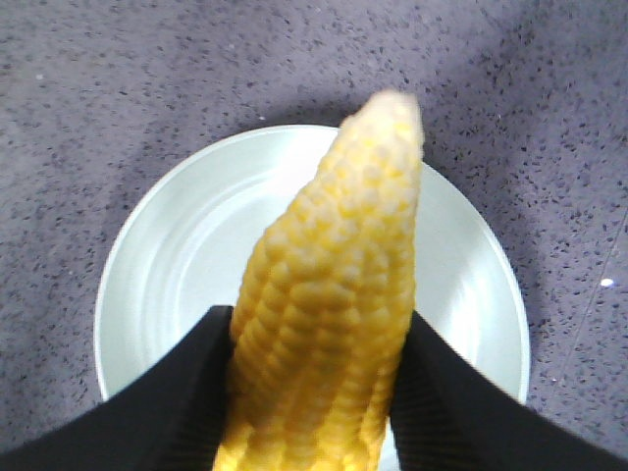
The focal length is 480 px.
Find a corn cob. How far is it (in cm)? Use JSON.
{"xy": [326, 303], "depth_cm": 9.2}
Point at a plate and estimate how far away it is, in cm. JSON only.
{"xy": [182, 249], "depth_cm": 24.8}
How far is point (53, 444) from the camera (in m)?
0.06
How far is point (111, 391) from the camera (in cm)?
23.4
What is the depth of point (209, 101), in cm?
25.4
